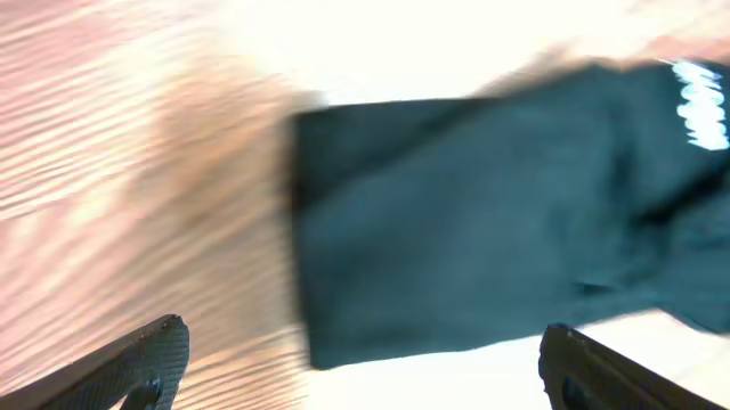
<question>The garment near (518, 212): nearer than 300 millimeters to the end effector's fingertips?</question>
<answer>Yes</answer>
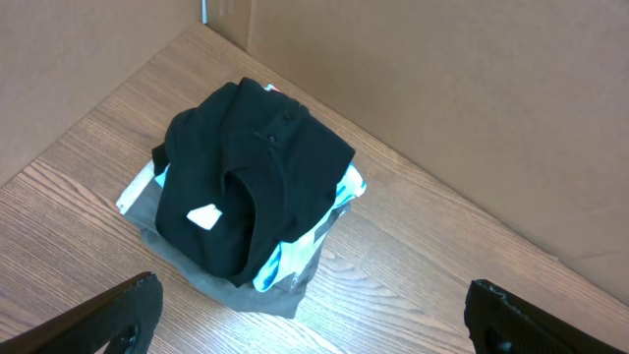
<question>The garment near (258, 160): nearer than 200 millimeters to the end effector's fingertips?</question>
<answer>No</answer>
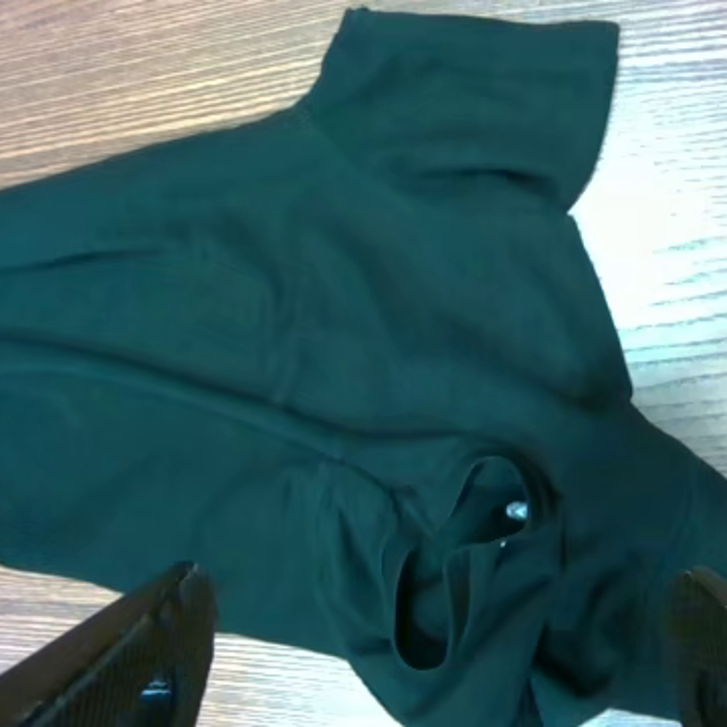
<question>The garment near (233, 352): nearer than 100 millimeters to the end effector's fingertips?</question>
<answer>No</answer>
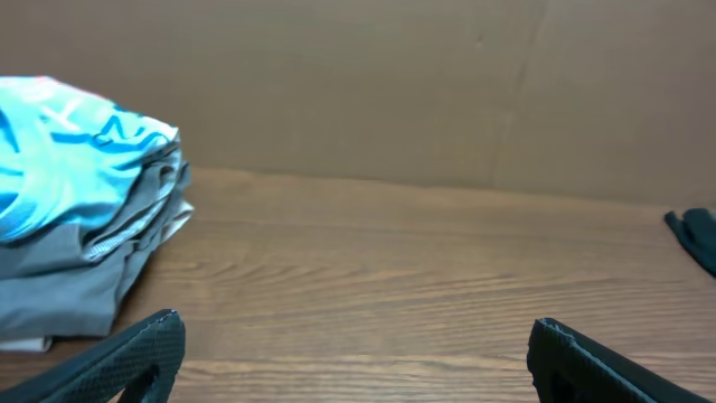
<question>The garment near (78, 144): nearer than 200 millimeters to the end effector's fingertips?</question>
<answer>No</answer>
